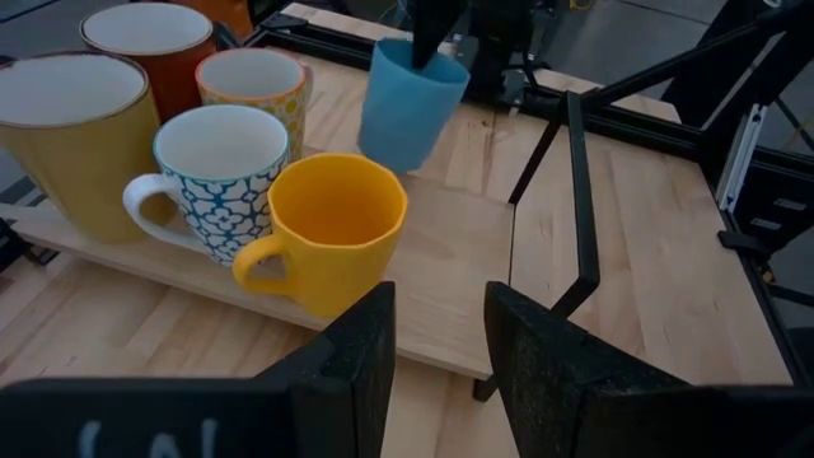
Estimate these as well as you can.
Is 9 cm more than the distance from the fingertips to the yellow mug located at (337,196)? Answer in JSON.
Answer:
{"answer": false}
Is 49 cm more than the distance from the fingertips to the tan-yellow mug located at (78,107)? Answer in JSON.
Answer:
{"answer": true}
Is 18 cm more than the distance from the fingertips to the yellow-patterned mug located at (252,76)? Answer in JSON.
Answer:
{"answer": false}
